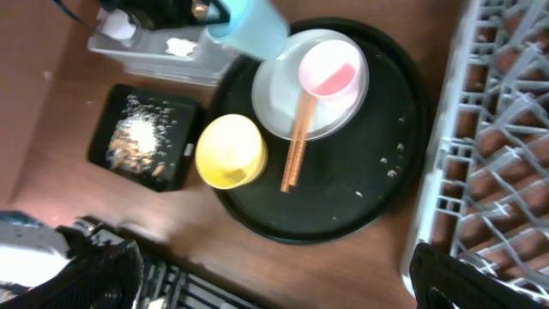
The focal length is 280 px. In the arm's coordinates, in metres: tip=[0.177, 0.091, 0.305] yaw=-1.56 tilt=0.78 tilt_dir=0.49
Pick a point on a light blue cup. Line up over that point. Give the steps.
Light blue cup: at (254, 33)
Where the gripper would land: (369, 232)
Offset right in the picture ≈ -0.098 m
Offset up in the picture ≈ 0.229 m
Picture right, in the arm's axes = (cos(yaw), sin(yaw)) = (cos(-1.56), sin(-1.56)) = (0.011, -1.000)
Picture up, in the arm's axes = (-sin(yaw), cos(yaw)) = (1.000, 0.011)
Move = offset right * picture right + offset up * picture up = -0.098 * (0.011, -1.000) + 0.229 * (1.000, 0.011) = (0.228, 0.101) m
New position = tip + move = (0.177, 0.091) + (0.228, 0.101) = (0.405, 0.192) m
Length of the move = sqrt(0.228^2 + 0.101^2) = 0.249 m
Lined up to begin with (within 0.02 m)? 0.249 >= 0.02, so no
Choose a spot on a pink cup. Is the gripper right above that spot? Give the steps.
Pink cup: at (332, 63)
Where the gripper would land: (369, 232)
Offset right in the picture ≈ -0.027 m
Offset up in the picture ≈ 0.228 m
Picture right, in the arm's axes = (cos(yaw), sin(yaw)) = (cos(-1.56), sin(-1.56)) = (0.011, -1.000)
Picture up, in the arm's axes = (-sin(yaw), cos(yaw)) = (1.000, 0.011)
Move = offset right * picture right + offset up * picture up = -0.027 * (0.011, -1.000) + 0.228 * (1.000, 0.011) = (0.228, 0.030) m
New position = tip + move = (0.177, 0.091) + (0.228, 0.030) = (0.405, 0.121) m
Length of the move = sqrt(0.228^2 + 0.030^2) = 0.230 m
Lined up (within 0.02 m)? 0.230 >= 0.02, so no
